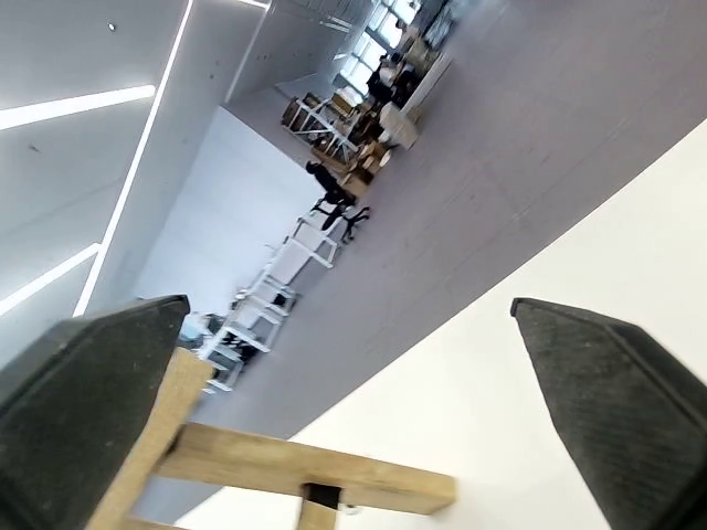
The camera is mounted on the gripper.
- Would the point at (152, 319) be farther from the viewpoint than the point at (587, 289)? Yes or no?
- no
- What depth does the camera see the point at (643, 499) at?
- I'd say 5.4 centimetres.
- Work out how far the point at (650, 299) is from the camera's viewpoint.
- About 23.2 centimetres.
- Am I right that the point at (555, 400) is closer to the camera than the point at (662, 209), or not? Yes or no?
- yes
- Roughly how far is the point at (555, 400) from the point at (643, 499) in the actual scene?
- 2.7 centimetres or so.
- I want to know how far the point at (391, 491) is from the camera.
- Depth: 23.7 centimetres.
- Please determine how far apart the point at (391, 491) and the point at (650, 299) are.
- I get 22.5 centimetres.
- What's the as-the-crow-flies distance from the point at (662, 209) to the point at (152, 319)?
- About 35.2 centimetres, straight-line.
